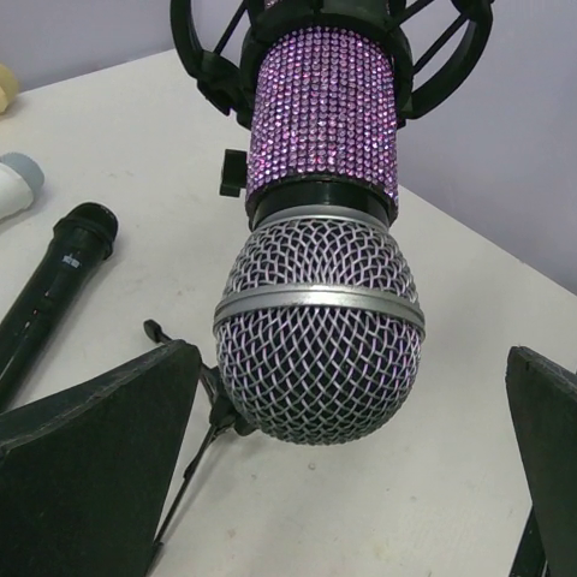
What's the sideways direction that gets the gripper clear of the white microphone @ (4, 186)?
Right.
Looking at the picture, would you say the mic @ (319, 315) is left or right of the white microphone @ (4, 186)?
Right.
In the image, does the white microphone @ (4, 186) appear up or down from the mic @ (319, 315)?
Up.
If a person carried the mic @ (319, 315) to the white microphone @ (4, 186), would they be moving it farther from the camera or closer to the camera?
Farther.
